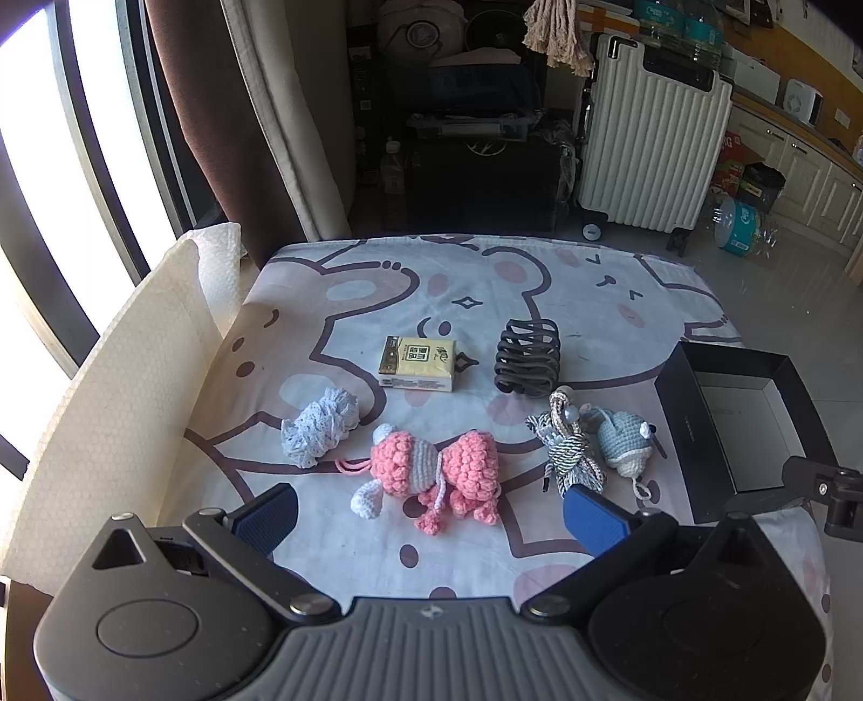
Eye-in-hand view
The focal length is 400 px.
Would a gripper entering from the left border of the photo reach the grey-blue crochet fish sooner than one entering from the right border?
no
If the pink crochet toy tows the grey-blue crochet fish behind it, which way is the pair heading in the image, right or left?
left
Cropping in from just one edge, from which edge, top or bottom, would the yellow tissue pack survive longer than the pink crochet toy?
bottom
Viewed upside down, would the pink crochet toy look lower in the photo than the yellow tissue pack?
no
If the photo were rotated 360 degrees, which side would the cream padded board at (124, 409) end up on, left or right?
left
